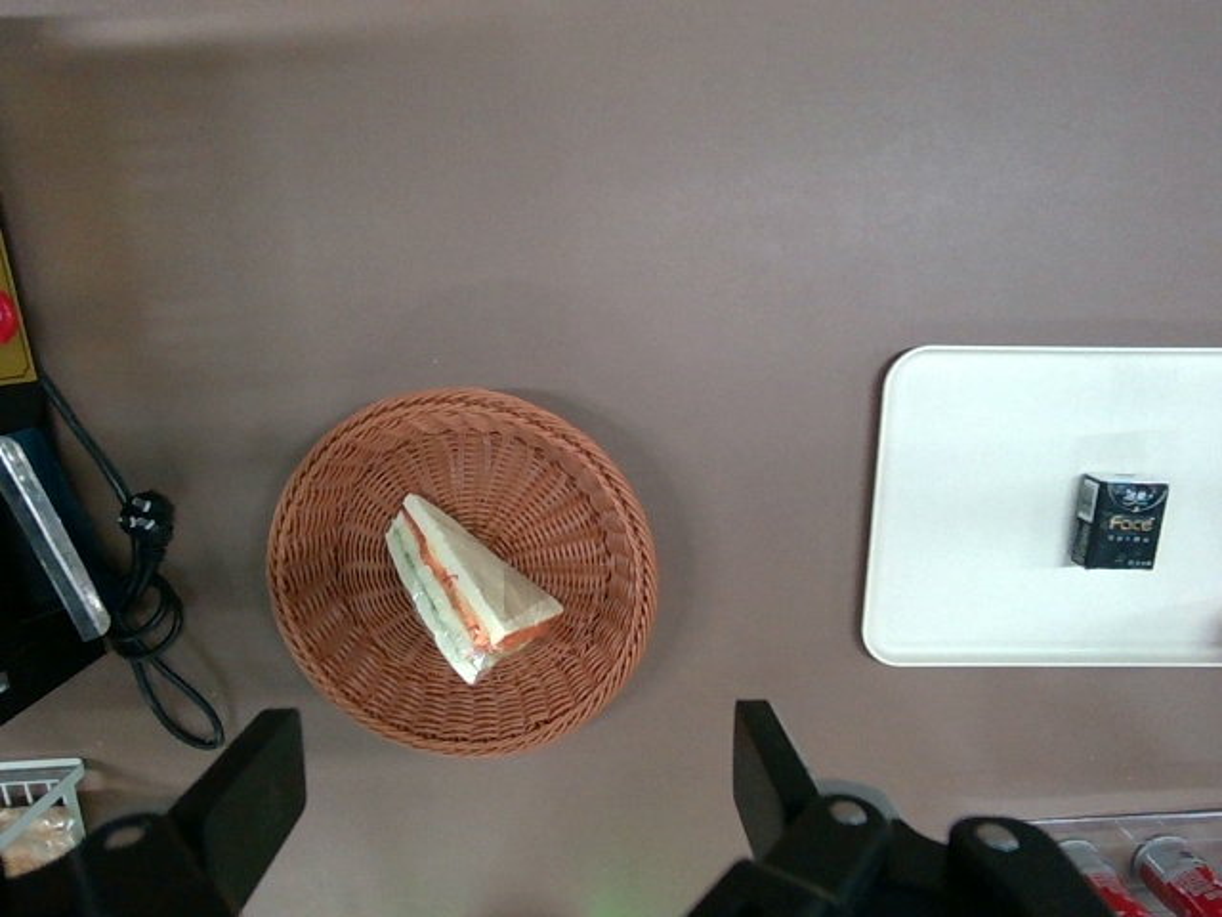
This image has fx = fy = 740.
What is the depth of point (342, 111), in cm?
52.8
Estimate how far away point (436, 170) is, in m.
0.54
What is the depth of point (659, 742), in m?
0.64
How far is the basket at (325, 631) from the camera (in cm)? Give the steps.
True span ≈ 29.0 cm
Edges: (268, 572), (657, 572)
Span in pixels = 657 - 268 = 389 px
Depth = focal length * true span / span in pixels = 740 * 29.0 / 389 = 55.2 cm
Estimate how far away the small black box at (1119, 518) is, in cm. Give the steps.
True span ≈ 7.0 cm
Edges: (1114, 567), (1123, 480)
Span in pixels = sqrt((1123 - 1114)^2 + (567 - 480)^2) = 87 px
Depth = focal length * true span / span in pixels = 740 * 7.0 / 87 = 59.5 cm
